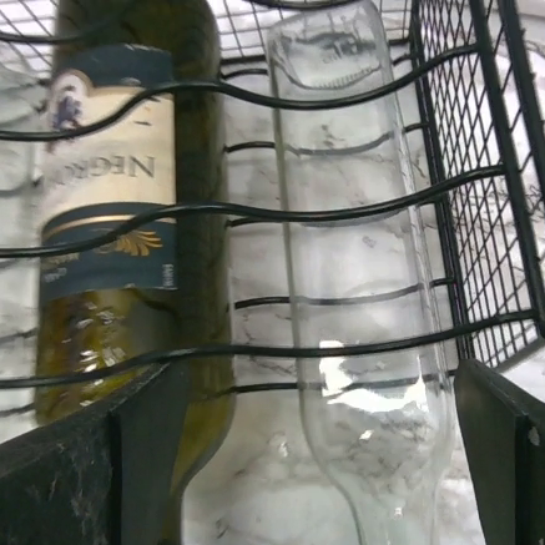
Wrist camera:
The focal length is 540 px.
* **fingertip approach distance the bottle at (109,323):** 30 mm
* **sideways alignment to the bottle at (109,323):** Left: 73 mm
